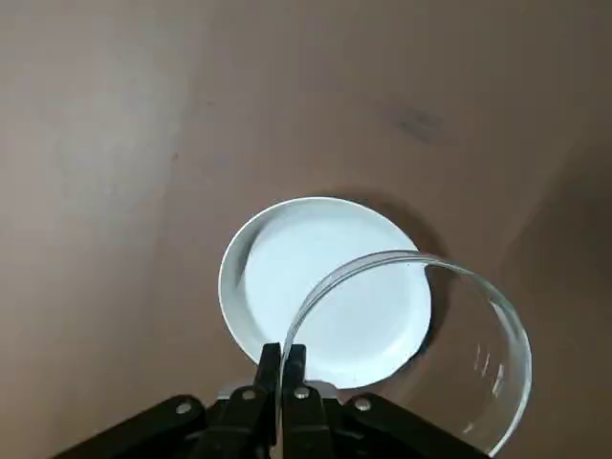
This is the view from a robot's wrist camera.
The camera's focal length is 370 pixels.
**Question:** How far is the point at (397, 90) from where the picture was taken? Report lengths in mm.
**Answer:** The z-distance from the camera to the point at (397, 90) is 271 mm.

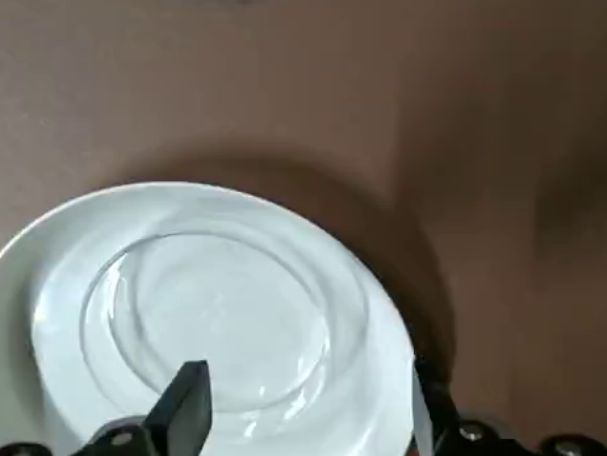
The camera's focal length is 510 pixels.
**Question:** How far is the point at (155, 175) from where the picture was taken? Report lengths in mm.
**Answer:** The z-distance from the camera to the point at (155, 175) is 202 mm.

